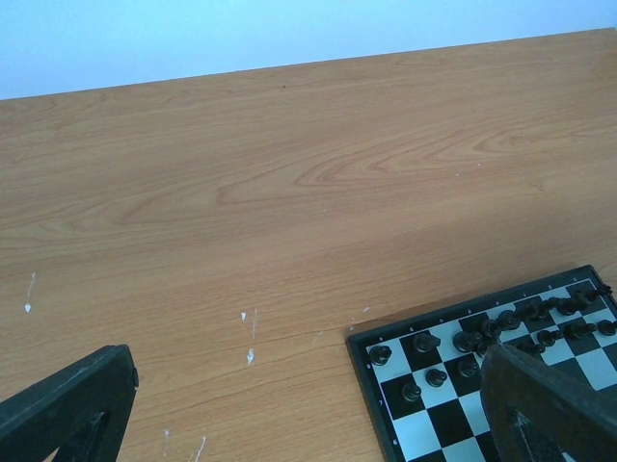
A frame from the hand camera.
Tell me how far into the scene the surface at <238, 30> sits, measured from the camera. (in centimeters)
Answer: 46.8
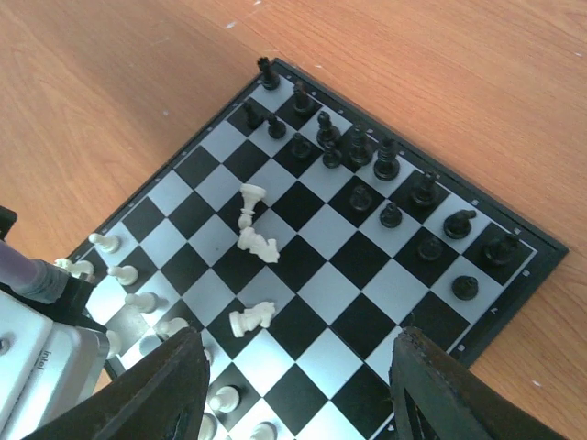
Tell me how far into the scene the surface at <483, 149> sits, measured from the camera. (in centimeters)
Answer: 27.7
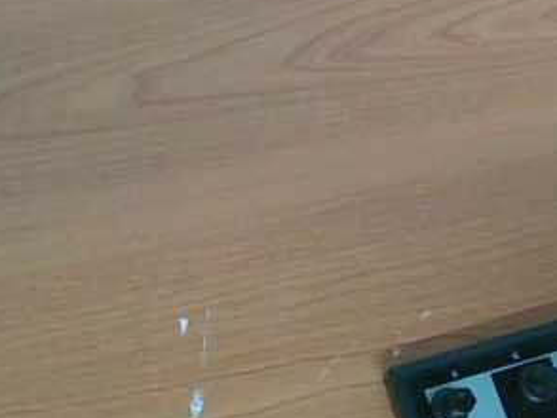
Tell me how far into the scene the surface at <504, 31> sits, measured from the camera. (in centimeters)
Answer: 45.5
